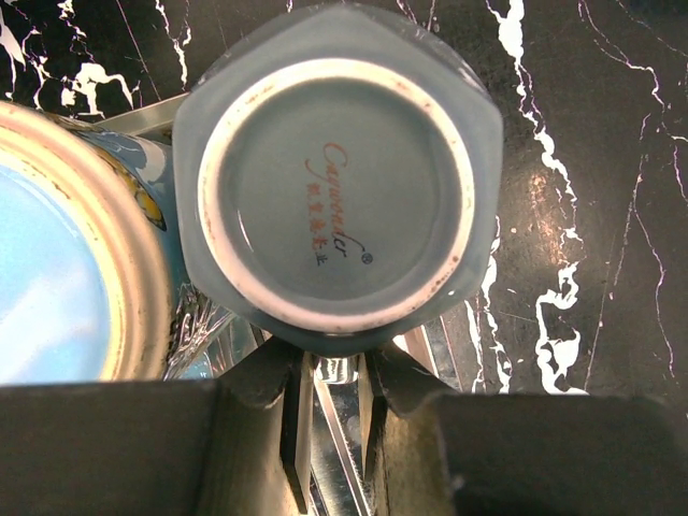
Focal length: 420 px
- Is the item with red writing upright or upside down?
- It is upside down, with its base facing the camera.
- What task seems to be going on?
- A gripper seems to be handling an upside-down cup at a metal rack.
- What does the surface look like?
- Black marble with white veins
- Which one is less deep in the scene, point (645, 31) or the grey-blue mug @ (339, 177)?
- the grey-blue mug @ (339, 177)
- Please report the distance between the lens and the blue-glazed cup @ (65, 280).
- 3.3 in
